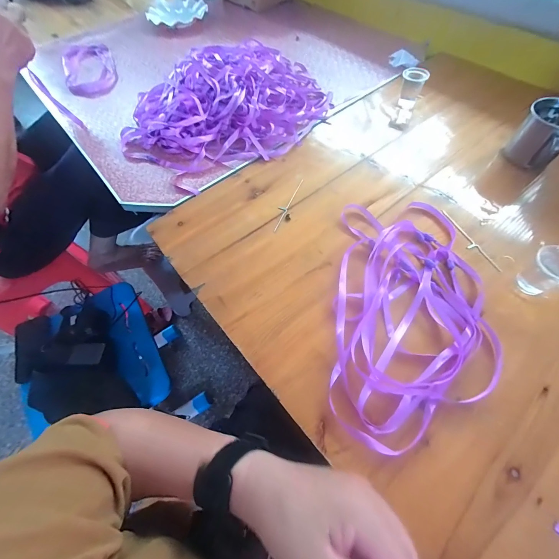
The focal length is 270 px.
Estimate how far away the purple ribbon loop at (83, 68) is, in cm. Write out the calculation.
Opposite edges: (63, 70), (116, 70)
Physical size ≈ 13.7 cm
Size in the image = 116 - 63 = 53 px
Distance from the camera = focal length · physical size / size in the image = 270 · 13.7 / 53 = 69.8 cm
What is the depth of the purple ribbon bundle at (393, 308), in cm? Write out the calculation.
Opposite edges: (412, 202), (412, 448)
Physical size ≈ 31.8 cm
Size in the image = 448 - 202 = 246 px
Distance from the camera = focal length · physical size / size in the image = 270 · 31.8 / 246 = 34.9 cm
